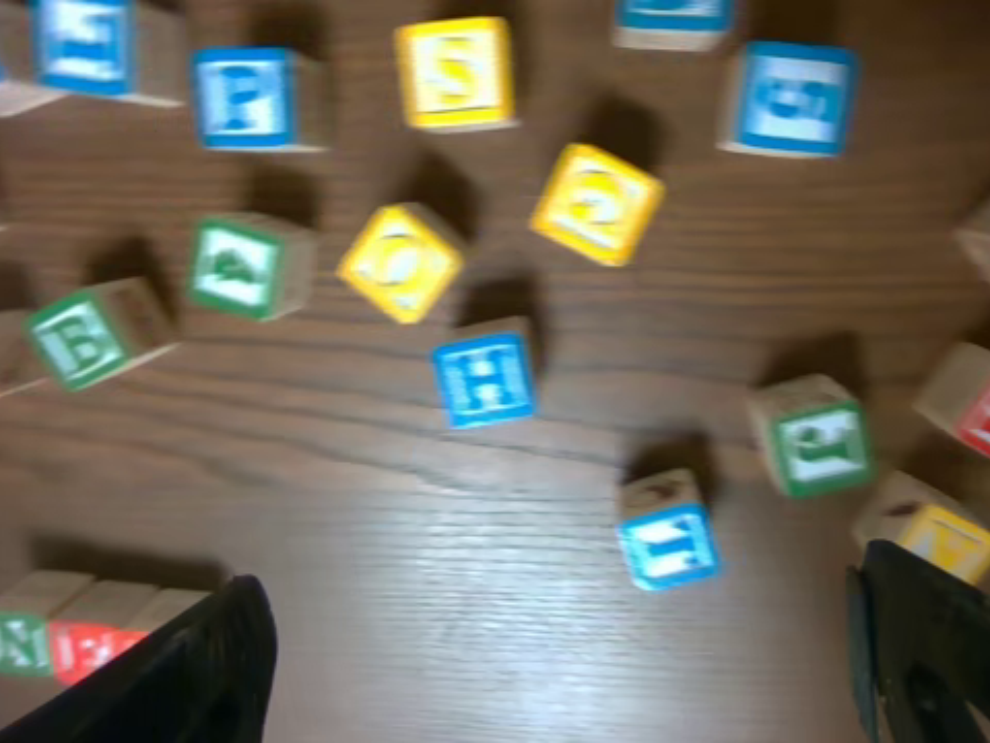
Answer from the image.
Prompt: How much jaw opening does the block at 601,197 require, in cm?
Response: 3.3

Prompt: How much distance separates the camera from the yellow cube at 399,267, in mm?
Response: 223

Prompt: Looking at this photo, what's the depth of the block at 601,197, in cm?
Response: 21.2

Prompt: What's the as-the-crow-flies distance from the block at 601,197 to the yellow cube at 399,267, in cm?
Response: 7.0

